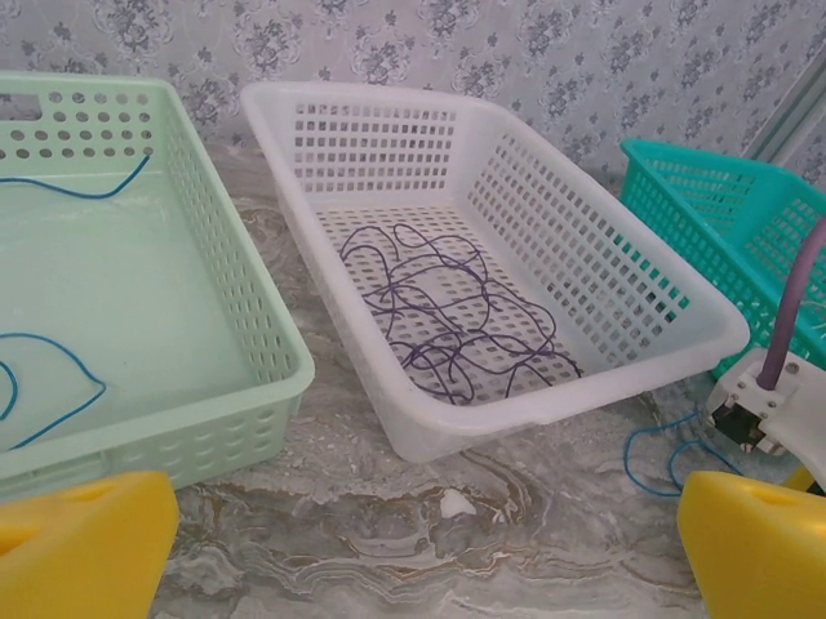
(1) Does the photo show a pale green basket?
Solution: Yes
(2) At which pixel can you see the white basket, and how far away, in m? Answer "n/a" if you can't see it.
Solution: (581, 246), 0.430 metres
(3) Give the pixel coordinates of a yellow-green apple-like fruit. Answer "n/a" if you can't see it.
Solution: n/a
